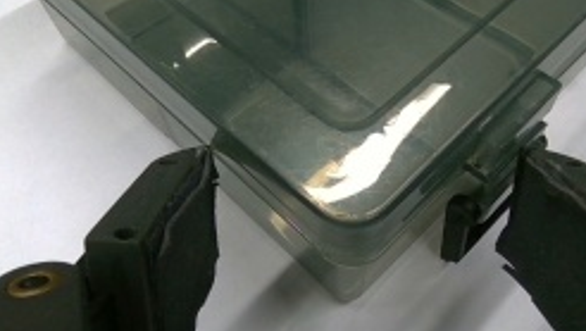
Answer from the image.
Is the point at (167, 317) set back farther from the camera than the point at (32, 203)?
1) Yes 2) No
2
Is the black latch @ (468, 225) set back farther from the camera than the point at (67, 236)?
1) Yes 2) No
2
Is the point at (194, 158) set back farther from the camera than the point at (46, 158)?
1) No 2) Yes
1
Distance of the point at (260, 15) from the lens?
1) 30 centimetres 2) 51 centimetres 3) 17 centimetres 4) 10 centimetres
4
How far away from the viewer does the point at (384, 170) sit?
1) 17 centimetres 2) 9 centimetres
2
